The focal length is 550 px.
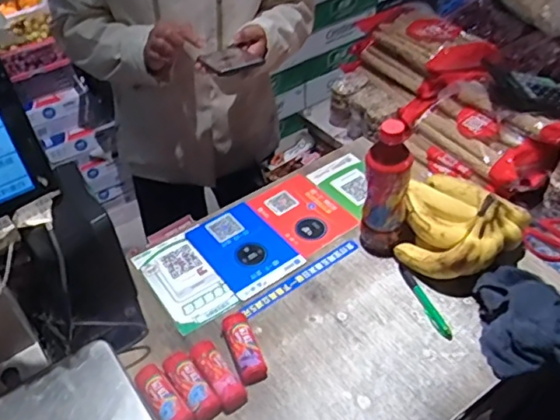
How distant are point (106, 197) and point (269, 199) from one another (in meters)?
1.432

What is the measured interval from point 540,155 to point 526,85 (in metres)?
0.149

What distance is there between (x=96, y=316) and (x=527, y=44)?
0.960 meters

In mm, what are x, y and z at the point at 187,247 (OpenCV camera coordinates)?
(-151, 61, 893)

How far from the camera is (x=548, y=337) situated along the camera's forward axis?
708 mm

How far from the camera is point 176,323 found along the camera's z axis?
78.6 centimetres

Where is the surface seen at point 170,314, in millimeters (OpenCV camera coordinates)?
(-159, 152, 801)

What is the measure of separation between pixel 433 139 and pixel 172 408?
68.5cm

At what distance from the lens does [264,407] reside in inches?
27.19

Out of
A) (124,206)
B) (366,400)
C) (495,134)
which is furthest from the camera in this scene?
(124,206)

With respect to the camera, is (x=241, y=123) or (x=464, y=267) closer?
(x=464, y=267)

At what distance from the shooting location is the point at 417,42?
1.159m

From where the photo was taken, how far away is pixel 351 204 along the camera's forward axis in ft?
3.148

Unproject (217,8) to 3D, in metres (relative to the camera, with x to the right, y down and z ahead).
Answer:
(-0.116, -0.374, 1.025)

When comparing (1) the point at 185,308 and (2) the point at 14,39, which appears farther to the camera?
(2) the point at 14,39

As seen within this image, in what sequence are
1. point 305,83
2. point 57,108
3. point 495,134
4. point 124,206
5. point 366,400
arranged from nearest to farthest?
point 366,400 → point 495,134 → point 57,108 → point 124,206 → point 305,83

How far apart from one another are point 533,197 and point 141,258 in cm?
69.0

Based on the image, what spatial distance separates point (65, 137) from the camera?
2042mm

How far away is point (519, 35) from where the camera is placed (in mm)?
1172

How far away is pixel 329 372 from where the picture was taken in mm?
723

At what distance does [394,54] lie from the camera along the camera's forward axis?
1.199m

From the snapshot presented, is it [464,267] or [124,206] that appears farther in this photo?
[124,206]

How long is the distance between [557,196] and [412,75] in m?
0.403
